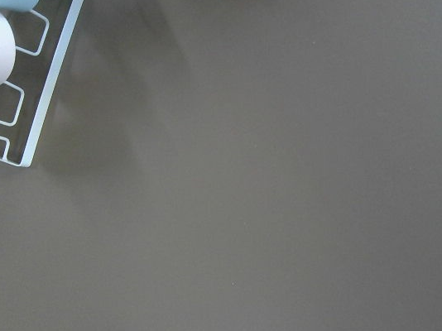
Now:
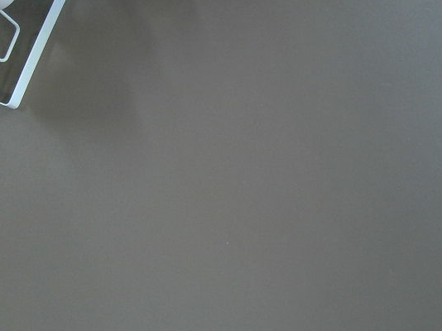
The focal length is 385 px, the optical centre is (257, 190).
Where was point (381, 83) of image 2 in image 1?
[376, 111]
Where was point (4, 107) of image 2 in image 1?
[17, 167]
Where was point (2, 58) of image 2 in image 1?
[11, 122]
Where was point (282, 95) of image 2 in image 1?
[275, 133]
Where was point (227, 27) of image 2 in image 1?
[215, 70]
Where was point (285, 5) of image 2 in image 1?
[271, 40]
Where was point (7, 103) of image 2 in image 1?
[19, 163]
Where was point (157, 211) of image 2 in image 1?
[163, 257]
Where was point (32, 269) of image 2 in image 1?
[55, 318]
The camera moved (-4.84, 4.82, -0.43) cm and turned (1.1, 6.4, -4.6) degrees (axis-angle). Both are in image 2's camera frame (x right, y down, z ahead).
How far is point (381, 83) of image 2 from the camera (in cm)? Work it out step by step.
Same point in image 1: (376, 111)
Lens distortion: small
With the camera's turn undone = (376, 111) rotated by (-1.1, -6.4, 4.6) degrees = (335, 129)
Disparity in x = 335 − 381 = -46 px
Pixels from centre = 335 − 257 = 78 px
Depth = (focal length × move right − pixels from centre × move ahead) / disparity = (385 × (-4.84) − 78 × (-0.43)) / (-46) = (-1863.4 − (-33.54)) / (-46) = -1829.86 / (-46) = 39.8 cm
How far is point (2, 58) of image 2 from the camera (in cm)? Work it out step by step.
Same point in image 1: (11, 122)
Lens distortion: small
With the camera's turn undone = (11, 122) rotated by (-1.1, -6.4, 4.6) degrees = (-47, 101)
Disparity in x = -47 − 2 = -49 px
Pixels from centre = -47 − 257 = -304 px
Depth = (focal length × move right − pixels from centre × move ahead) / disparity = (385 × (-4.84) − (-304) × (-0.43)) / (-49) = (-1863.4 − 130.72) / (-49) = -1994.12 / (-49) = 40.7 cm
